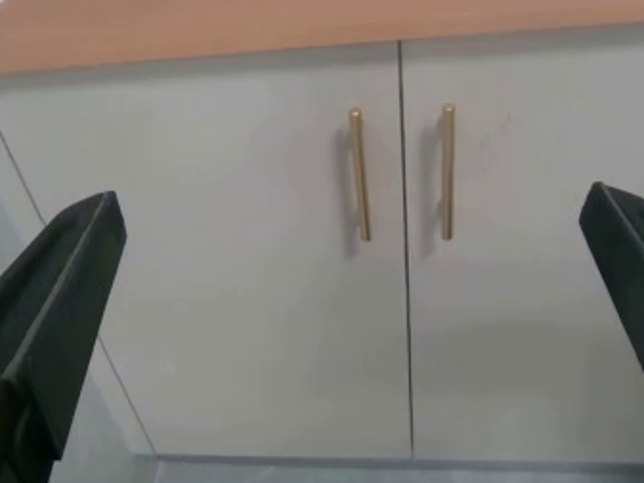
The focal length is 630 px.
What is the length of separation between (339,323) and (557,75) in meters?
0.38

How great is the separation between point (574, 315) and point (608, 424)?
244 mm

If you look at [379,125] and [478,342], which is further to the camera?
[478,342]

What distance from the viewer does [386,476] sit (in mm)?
1041

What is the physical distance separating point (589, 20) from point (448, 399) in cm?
53.4

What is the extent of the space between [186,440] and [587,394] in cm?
59.2

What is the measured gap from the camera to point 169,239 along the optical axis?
69.1 centimetres

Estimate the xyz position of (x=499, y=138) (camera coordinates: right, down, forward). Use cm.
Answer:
(16.8, -9.8, 58.7)

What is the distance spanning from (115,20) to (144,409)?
567 millimetres

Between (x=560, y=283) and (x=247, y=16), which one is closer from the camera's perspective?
(x=247, y=16)

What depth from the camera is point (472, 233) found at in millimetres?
665

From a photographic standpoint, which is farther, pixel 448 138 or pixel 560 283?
pixel 560 283

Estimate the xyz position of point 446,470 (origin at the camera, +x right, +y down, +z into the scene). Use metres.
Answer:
(0.207, 0.385, 1.039)

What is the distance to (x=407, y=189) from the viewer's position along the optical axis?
633 mm

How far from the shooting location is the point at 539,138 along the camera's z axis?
23.03 inches

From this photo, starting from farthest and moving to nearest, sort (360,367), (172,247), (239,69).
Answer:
(360,367), (172,247), (239,69)

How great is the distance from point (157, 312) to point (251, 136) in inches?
11.46

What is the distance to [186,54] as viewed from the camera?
537 mm

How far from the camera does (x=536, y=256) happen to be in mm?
679

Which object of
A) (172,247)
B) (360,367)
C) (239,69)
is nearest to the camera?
(239,69)

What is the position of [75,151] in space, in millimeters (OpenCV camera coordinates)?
(-252, -92, 622)

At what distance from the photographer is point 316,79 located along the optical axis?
1.827ft

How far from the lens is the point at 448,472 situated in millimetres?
1036
